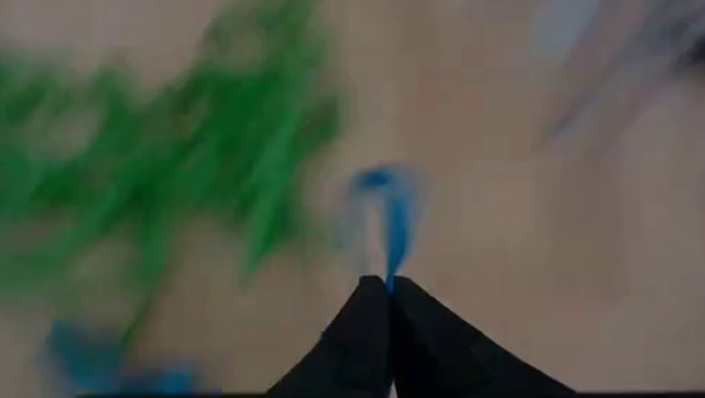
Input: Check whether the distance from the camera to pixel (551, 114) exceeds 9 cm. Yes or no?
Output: yes
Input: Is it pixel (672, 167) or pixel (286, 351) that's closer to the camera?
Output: pixel (286, 351)
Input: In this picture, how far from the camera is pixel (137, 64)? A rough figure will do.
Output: roughly 18 cm
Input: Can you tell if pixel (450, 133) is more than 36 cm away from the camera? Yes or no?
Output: no
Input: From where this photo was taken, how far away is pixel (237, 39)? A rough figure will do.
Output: roughly 19 cm
